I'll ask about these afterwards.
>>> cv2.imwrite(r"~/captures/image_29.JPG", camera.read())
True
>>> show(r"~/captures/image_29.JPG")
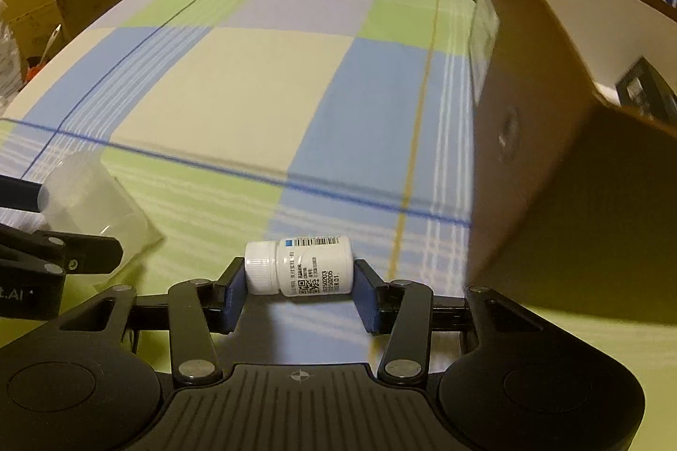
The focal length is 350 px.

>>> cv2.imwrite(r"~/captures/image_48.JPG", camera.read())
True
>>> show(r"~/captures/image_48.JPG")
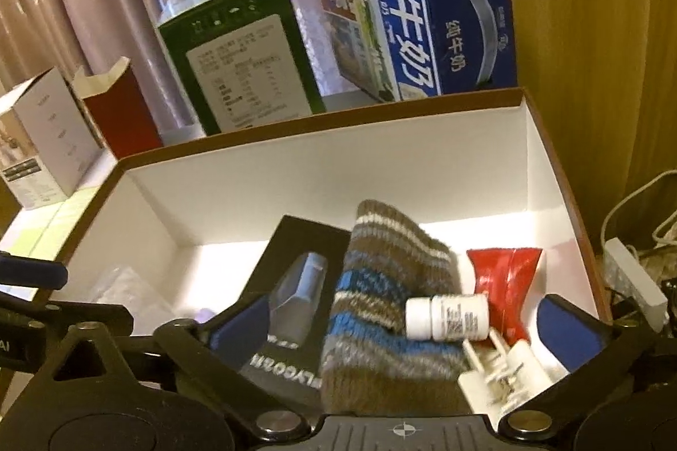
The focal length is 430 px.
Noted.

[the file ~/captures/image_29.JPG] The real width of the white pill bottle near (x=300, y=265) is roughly 2.4 cm.
